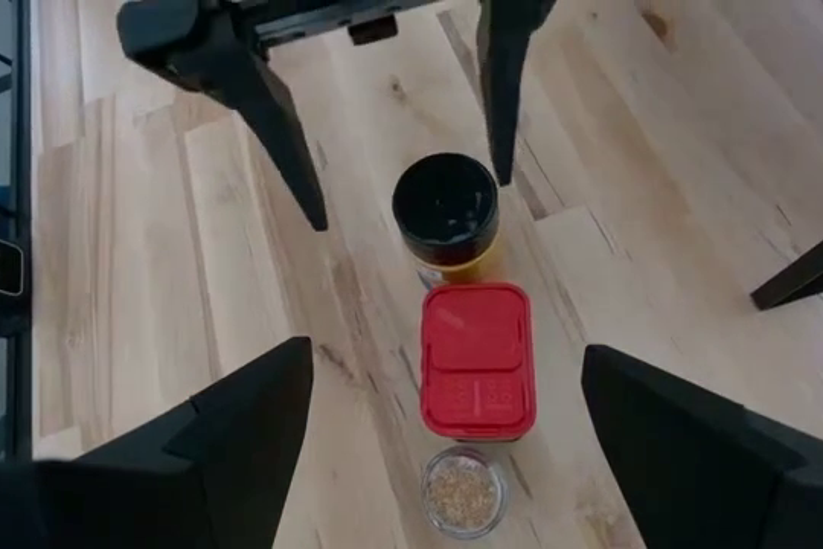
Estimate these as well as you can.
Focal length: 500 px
**Figure out the distance from the fingertips to the red box @ (x=477, y=362). Tell me briefly.**
The separation between the fingertips and the red box @ (x=477, y=362) measures 10.5 cm.

